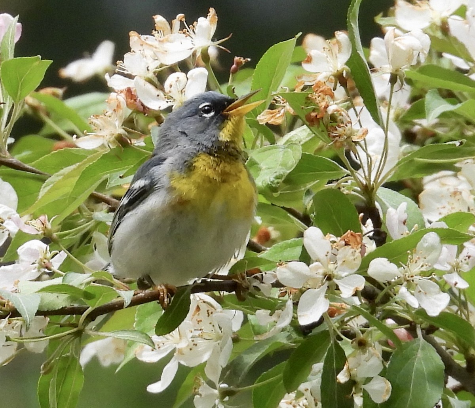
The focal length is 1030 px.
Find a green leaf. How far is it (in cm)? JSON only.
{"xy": [410, 244], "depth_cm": 30.0}
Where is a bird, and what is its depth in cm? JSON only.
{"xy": [187, 196], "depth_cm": 37.1}
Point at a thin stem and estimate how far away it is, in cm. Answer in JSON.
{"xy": [386, 140], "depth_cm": 31.9}
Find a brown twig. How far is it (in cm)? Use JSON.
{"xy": [135, 301], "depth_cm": 32.1}
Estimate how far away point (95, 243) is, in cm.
37.5
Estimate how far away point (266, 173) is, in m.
0.308
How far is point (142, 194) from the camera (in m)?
0.387
